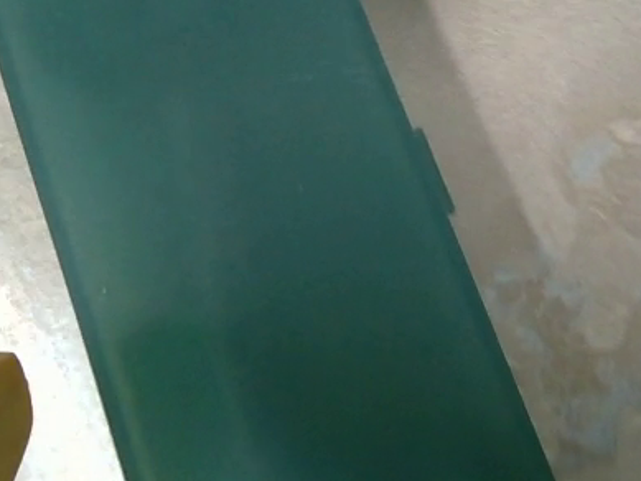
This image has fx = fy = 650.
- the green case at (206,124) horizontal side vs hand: left
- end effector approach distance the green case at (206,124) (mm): 40
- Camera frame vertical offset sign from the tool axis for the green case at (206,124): up
